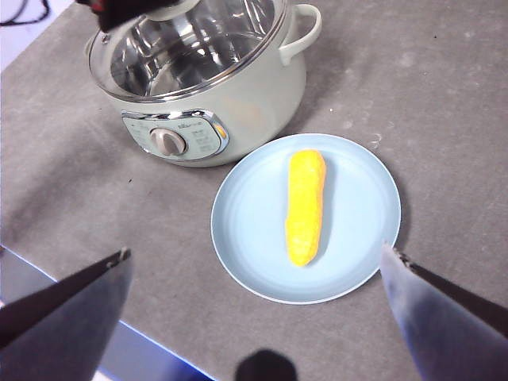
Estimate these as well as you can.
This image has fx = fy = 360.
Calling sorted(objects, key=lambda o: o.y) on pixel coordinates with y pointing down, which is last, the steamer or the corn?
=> the corn
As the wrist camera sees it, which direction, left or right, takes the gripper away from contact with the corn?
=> left
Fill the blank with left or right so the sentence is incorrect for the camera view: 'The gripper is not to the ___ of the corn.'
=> left
